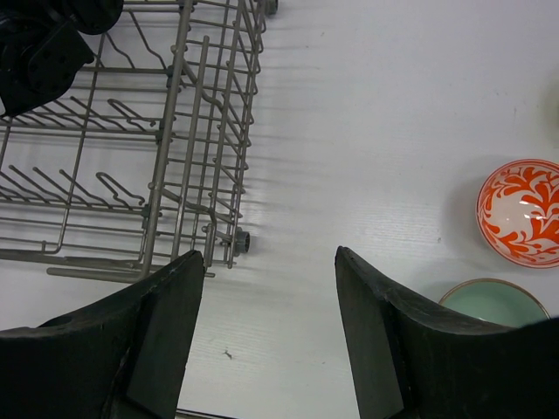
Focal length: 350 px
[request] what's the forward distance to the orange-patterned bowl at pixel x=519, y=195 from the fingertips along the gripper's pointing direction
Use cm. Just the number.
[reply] 18.2
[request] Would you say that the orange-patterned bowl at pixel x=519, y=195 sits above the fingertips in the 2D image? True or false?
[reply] True.
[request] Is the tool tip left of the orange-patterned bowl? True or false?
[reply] True.
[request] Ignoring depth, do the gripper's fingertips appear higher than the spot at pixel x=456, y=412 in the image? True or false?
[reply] True.
